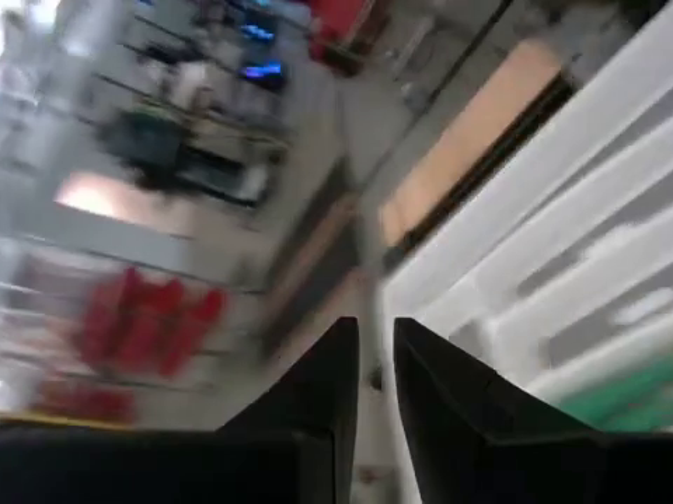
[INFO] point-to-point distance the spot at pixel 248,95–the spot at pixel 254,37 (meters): 0.7
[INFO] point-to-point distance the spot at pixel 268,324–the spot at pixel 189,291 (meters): 0.7
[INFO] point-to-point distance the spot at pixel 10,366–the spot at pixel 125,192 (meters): 1.6
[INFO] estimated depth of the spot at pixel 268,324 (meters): 3.3
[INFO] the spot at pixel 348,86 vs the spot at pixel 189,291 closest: spot at pixel 348,86
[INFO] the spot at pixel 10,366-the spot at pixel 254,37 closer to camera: spot at pixel 10,366
